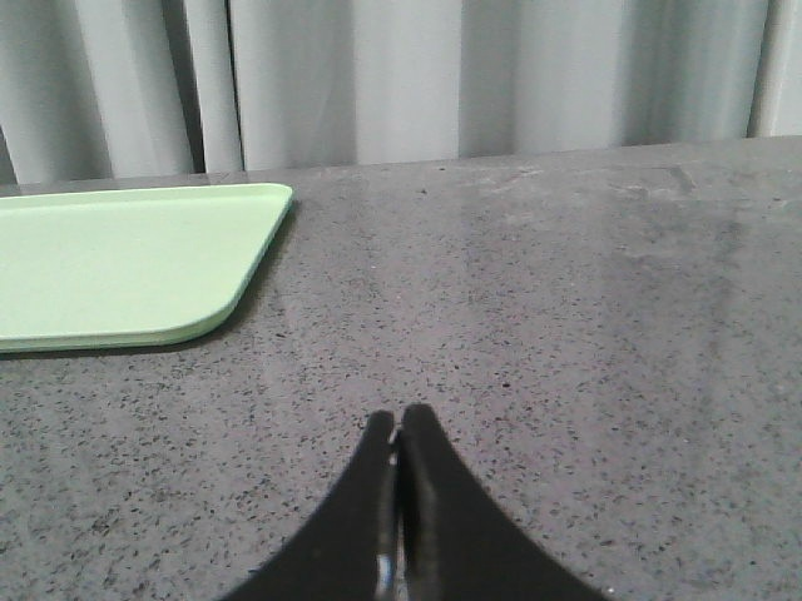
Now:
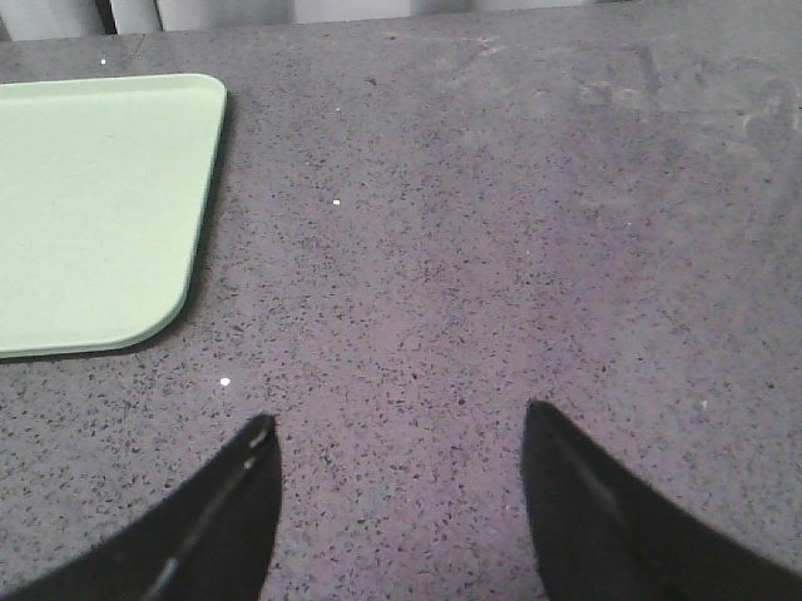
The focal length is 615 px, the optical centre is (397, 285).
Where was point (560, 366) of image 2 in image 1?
[614, 360]
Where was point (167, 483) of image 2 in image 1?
[188, 442]
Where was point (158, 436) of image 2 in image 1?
[187, 408]
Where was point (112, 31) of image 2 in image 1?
[201, 172]
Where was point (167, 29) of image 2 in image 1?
[248, 170]
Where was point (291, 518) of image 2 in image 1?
[316, 471]
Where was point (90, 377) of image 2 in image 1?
[130, 367]
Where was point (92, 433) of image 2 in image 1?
[121, 406]
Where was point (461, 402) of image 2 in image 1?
[506, 385]
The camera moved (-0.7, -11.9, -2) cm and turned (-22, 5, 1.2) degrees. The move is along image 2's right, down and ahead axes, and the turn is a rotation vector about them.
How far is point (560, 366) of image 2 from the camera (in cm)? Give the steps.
Same point in image 1: (614, 360)
Lens distortion: small
With the camera's turn undone = (614, 360) rotated by (22, -5, -1.2) degrees = (559, 117)
Shift in y = 117 - 366 = -249 px
Pixels from centre = 117 - 285 = -168 px
Depth = (focal length · move down - pixels from centre · move ahead) / shift = (615 · (-11.9) - (-168) · (-2)) / (-249) = (-7318.5 - 336) / (-249) = -7654.5 / (-249) = 30.7 cm
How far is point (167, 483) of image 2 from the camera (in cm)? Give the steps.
Same point in image 1: (188, 442)
Lens distortion: small
With the camera's turn undone = (188, 442) rotated by (22, -5, -1.2) degrees = (133, 208)
Shift in y = 208 - 483 = -275 px
Pixels from centre = 208 - 285 = -77 px
Depth = (focal length · move down - pixels from centre · move ahead) / shift = (615 · (-11.9) - (-77) · (-2)) / (-275) = (-7318.5 - 154) / (-275) = -7472.5 / (-275) = 27.2 cm
